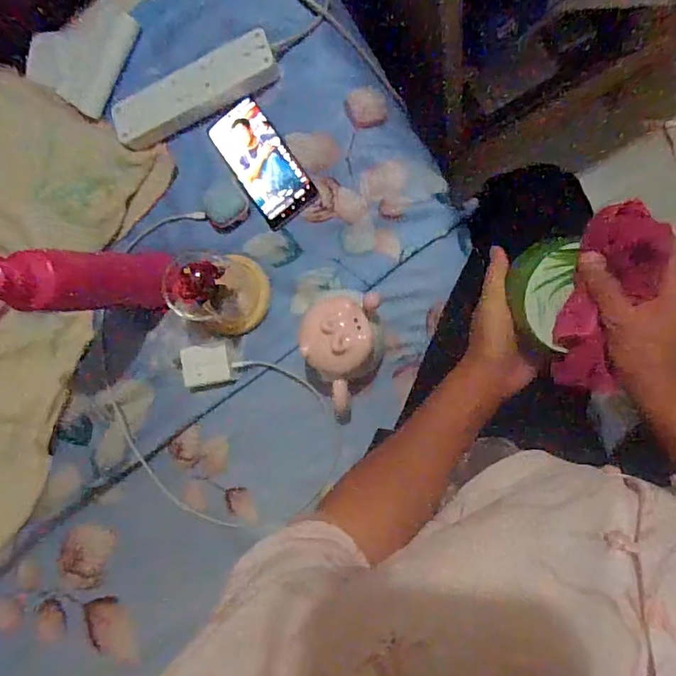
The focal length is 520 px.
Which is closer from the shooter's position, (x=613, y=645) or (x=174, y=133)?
(x=613, y=645)

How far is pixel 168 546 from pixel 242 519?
4.51 inches

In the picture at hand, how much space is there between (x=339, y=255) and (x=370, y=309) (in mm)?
117

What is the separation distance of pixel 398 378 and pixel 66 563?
521 millimetres

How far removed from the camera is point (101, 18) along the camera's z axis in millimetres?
686

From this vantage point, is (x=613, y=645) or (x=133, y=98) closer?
(x=613, y=645)

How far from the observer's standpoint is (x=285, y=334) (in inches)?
25.55

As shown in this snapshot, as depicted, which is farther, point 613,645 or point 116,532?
point 116,532

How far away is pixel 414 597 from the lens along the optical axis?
0.844ft

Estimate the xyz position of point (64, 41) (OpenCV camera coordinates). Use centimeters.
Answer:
(-36.2, -39.4, 69.1)

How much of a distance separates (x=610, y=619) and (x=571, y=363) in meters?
0.25

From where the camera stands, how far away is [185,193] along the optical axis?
667mm

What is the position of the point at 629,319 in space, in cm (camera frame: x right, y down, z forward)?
(23.7, -1.5, 42.3)

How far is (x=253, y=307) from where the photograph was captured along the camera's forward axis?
651mm

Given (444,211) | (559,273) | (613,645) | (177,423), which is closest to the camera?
(613,645)

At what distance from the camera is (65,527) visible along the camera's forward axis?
71.1cm

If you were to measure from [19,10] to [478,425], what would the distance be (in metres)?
0.75

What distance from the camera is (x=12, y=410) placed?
0.70 metres

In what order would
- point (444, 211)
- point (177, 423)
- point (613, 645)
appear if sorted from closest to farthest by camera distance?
1. point (613, 645)
2. point (444, 211)
3. point (177, 423)

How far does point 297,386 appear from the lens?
25.24 inches

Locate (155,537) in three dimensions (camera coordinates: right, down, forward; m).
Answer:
(-0.242, 0.264, 0.688)

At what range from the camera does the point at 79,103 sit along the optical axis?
0.68 meters

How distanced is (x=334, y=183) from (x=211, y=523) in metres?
0.46
